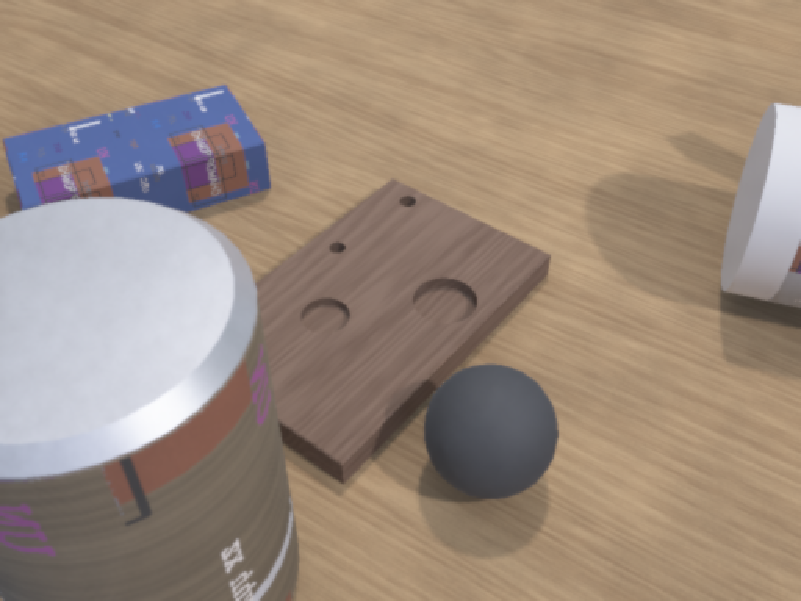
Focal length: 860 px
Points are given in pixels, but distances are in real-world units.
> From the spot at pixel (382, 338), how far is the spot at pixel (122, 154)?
around 5.4 in
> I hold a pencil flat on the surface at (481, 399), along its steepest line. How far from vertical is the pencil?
around 74°
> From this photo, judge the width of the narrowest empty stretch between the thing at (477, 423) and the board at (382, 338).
around 0.5 in
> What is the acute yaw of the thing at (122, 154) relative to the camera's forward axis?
around 64°
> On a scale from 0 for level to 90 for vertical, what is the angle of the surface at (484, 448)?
around 51°
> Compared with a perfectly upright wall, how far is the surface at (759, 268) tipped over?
around 5°
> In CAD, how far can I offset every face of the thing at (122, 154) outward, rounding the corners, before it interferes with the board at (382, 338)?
around 1.8 in
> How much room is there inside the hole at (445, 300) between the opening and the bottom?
around 0.2 in
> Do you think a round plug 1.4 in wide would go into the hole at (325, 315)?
no
